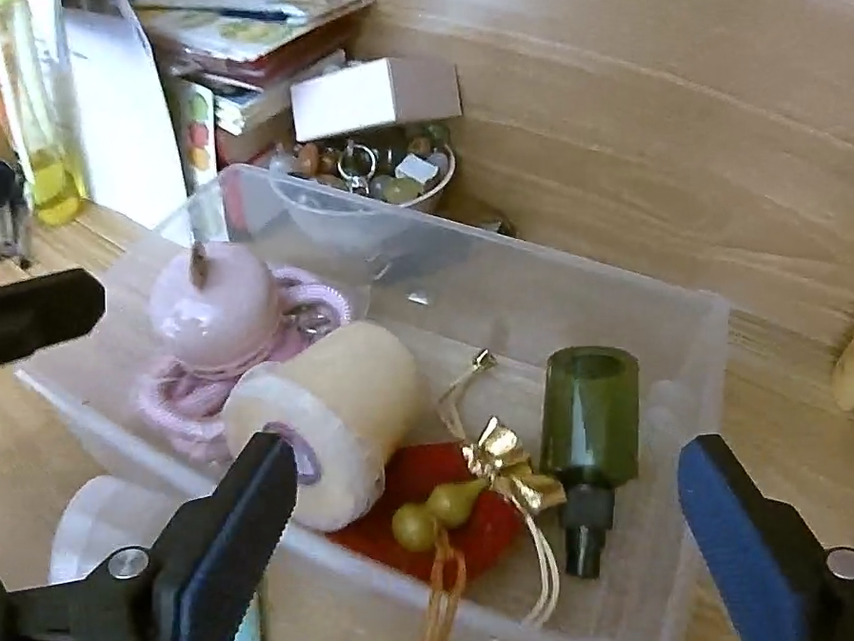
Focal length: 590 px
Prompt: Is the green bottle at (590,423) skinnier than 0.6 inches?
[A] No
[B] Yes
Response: A

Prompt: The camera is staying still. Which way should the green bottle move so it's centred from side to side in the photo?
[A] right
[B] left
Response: B

